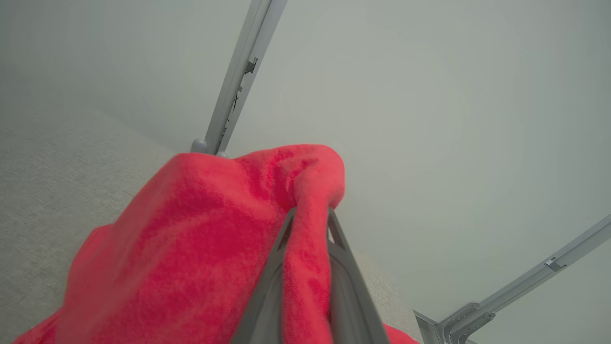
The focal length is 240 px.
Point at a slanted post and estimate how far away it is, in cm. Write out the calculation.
Location: (239, 80)
Opposite edges: (227, 70), (253, 81)
Apparent size = √((253 - 227)² + (81 - 70)²) = 28 px
Physical size ≈ 6.8 cm
Depth = focal length · physical size / apparent size = 240 · 6.8 / 28 = 58.3 cm
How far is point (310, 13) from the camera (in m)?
0.493
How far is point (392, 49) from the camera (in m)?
0.500
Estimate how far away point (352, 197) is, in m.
0.654
